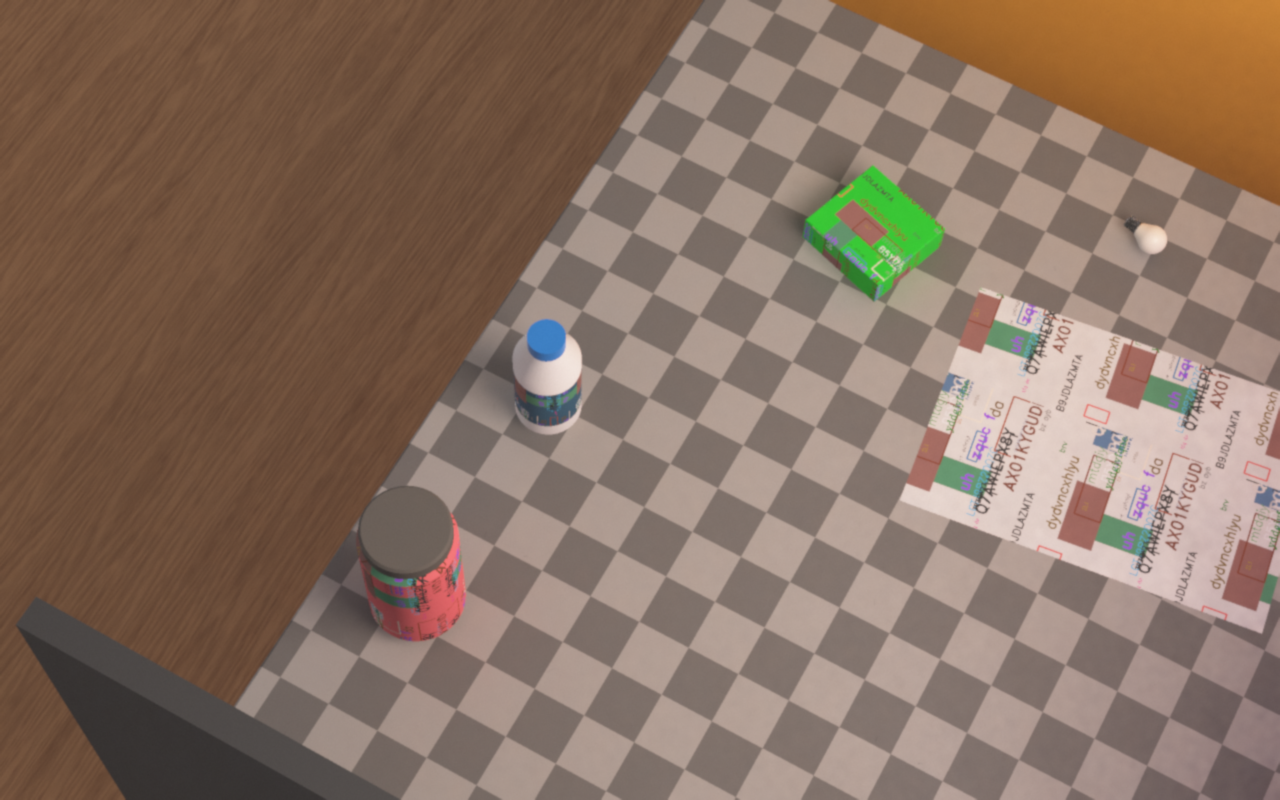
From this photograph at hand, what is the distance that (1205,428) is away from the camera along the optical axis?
1.828 metres

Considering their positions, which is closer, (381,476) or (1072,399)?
(1072,399)

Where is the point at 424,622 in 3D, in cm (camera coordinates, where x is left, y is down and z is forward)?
(16.2, 16.7, 169.2)

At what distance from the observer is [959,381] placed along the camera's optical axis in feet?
6.042

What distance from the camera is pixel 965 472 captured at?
1805 millimetres

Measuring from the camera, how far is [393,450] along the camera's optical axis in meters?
2.769

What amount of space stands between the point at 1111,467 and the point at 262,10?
5.374 feet

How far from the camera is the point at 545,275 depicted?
1.877 m

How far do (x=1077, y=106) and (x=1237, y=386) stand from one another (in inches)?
16.55

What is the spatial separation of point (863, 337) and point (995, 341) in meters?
0.109

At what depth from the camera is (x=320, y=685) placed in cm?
171.3

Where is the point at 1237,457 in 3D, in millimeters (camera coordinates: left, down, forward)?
(-481, 46, 1817)

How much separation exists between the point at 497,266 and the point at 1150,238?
1177 millimetres

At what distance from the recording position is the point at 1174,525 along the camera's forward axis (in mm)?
1789

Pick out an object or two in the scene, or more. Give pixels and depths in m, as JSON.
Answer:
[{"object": "bulb", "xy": [1147, 235], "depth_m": 1.882}, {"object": "bottle", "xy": [547, 378], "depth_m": 1.734}]

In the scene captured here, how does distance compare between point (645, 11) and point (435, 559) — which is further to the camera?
point (645, 11)

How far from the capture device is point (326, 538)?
2715 millimetres

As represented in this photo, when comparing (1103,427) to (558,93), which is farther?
(558,93)
